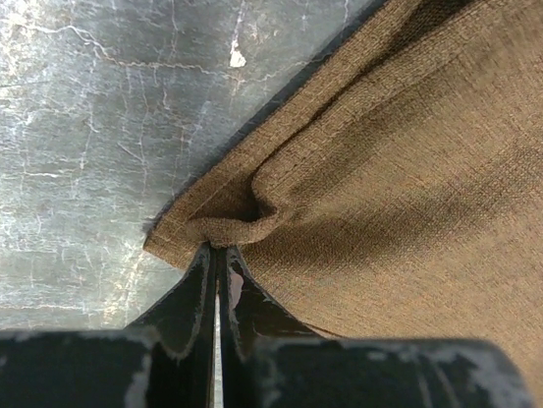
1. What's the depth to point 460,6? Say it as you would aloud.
Twelve centimetres.
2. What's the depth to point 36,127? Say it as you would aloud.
Eleven centimetres.
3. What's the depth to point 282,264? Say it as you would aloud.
Eighteen centimetres.
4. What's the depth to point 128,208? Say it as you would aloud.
Fourteen centimetres.
